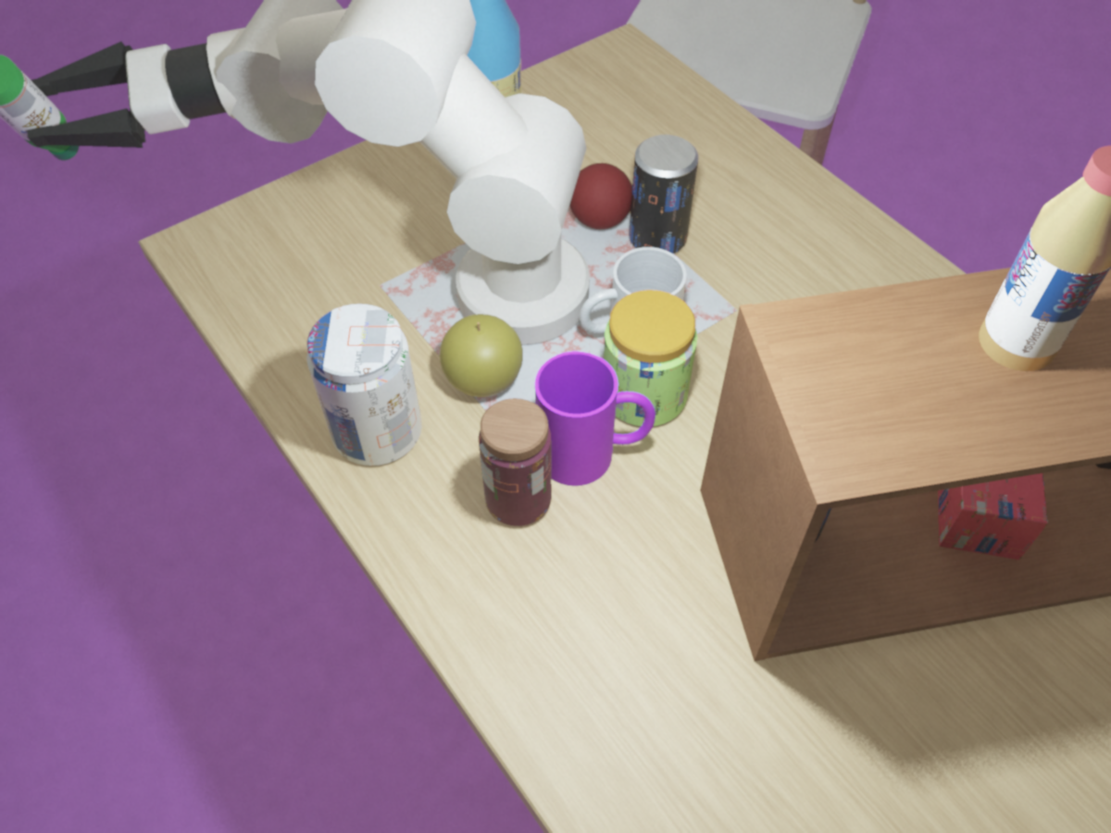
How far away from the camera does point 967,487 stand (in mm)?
863

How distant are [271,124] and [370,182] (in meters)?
0.191

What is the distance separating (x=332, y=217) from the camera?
116.7 cm

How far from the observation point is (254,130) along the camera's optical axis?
40.81 inches

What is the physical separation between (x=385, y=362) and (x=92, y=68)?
1.567 feet

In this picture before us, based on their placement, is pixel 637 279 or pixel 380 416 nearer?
pixel 380 416

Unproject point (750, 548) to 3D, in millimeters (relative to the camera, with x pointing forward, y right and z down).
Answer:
(810, 156, 106)

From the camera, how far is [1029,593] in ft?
2.877

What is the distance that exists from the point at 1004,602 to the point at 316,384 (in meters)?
0.626

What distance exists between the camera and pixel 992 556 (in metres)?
0.898

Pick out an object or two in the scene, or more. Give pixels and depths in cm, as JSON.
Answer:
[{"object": "bottle", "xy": [29, 107], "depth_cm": 99.6}, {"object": "can", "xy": [662, 192], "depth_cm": 104.7}]

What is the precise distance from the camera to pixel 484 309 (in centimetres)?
103.5

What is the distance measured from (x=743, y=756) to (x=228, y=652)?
1.150 metres

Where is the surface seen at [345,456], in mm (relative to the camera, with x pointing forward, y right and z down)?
(962, -200, 38)

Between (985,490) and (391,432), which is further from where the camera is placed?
(391,432)

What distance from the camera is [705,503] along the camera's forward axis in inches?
36.76

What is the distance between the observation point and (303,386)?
102.3 centimetres
